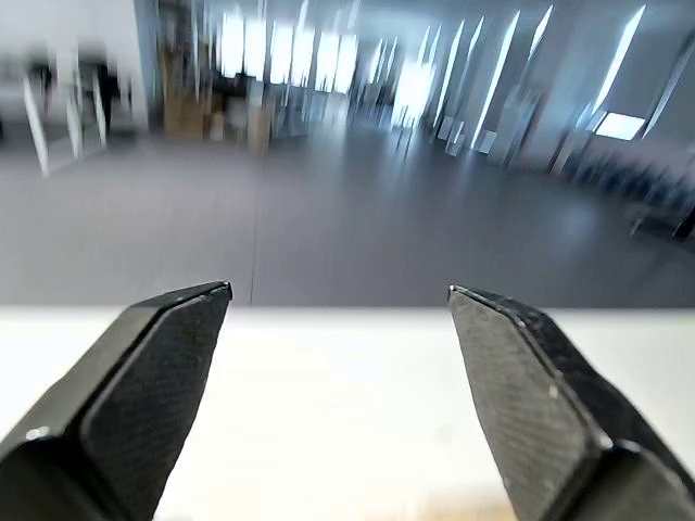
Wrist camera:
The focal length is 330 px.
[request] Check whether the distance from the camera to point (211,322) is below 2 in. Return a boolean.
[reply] False
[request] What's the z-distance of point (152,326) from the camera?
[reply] Roughly 2.6 in.
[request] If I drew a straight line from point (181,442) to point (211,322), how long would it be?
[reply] Roughly 1.2 in.
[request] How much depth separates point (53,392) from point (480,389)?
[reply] Roughly 1.1 in.
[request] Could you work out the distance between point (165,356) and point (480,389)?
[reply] Roughly 2.9 in.
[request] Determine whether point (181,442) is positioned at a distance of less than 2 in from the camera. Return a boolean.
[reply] False
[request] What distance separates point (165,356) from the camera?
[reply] Roughly 2.7 in.
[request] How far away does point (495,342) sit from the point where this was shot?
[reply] Roughly 2.9 in.
